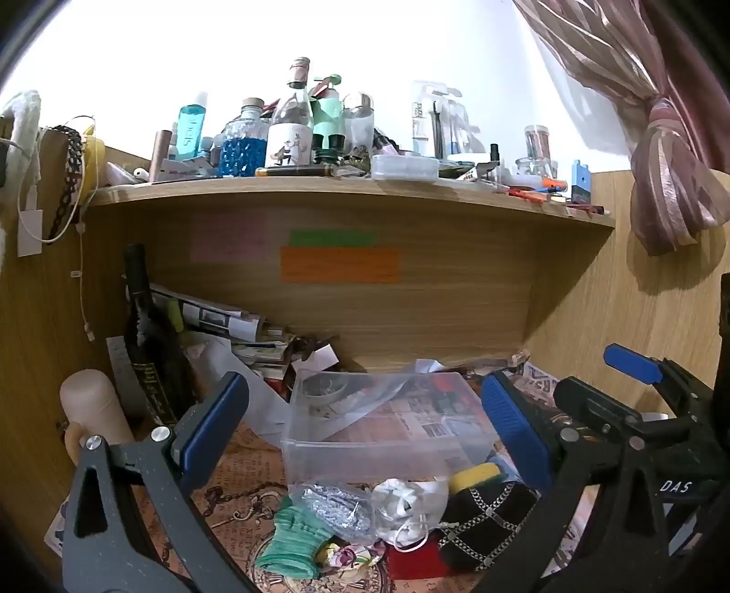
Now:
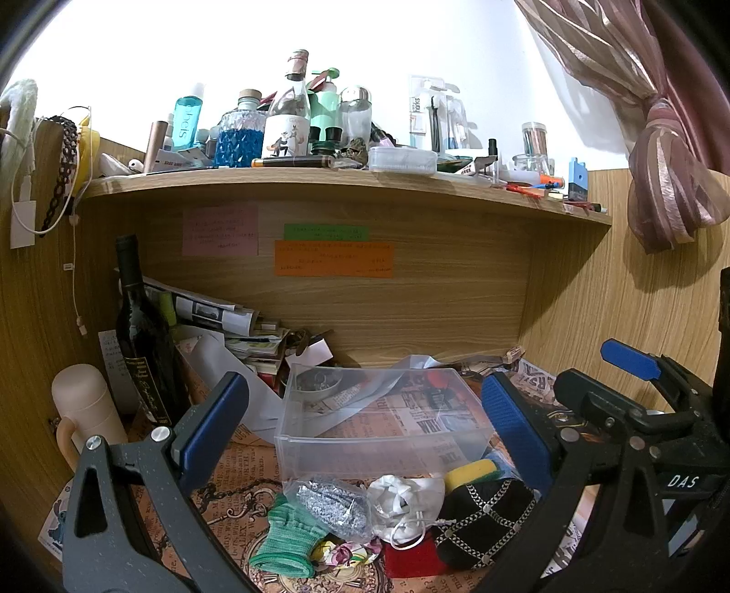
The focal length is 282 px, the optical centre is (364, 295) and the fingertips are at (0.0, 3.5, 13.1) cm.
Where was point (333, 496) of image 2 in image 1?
[338, 500]
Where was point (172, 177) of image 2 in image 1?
[177, 187]
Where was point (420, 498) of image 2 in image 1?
[424, 501]
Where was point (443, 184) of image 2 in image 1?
[445, 191]
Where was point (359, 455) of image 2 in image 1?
[366, 459]
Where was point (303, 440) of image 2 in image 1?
[310, 445]
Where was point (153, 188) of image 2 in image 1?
[159, 197]
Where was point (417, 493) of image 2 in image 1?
[421, 496]
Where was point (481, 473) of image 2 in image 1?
[485, 477]
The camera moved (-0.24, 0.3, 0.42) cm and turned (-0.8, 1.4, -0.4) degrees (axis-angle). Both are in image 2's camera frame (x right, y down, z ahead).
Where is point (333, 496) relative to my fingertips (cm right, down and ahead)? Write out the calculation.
Same point in image 1: (338, 500)
Lens distortion: too large to triangulate
Estimated depth: about 19.9 cm
Right of the camera: about -2.7 cm
Down from the camera: about 17.7 cm
From the fingertips = (right, down, depth) - fingertips = (-2.7, 17.7, 19.9) - (0.0, 3.5, 13.1) = (-2.7, 14.2, 6.8) cm
Is that point where the fingertips would close? no
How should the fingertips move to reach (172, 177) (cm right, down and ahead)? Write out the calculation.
Same point in image 1: (177, 187)
Lens distortion: too large to triangulate
Estimated depth: about 21.1 cm
Right of the camera: about -18.9 cm
Down from the camera: about -11.6 cm
From the fingertips = (right, down, depth) - fingertips = (-18.9, -11.6, 21.1) - (0.0, 3.5, 13.1) = (-18.9, -15.1, 8.0) cm
Is that point where the fingertips would close? no
